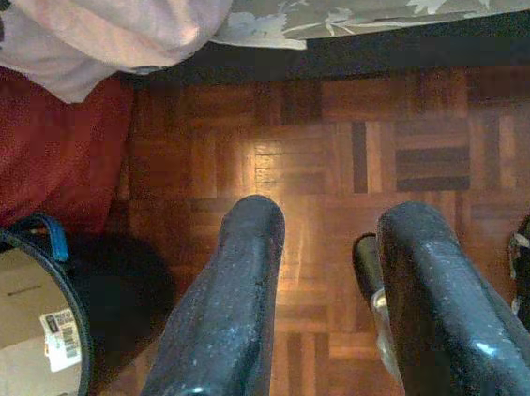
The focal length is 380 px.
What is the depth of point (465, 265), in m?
0.069
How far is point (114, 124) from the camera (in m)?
0.643
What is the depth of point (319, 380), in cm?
68.9
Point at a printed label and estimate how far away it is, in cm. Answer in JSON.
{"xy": [63, 346], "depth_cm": 56.8}
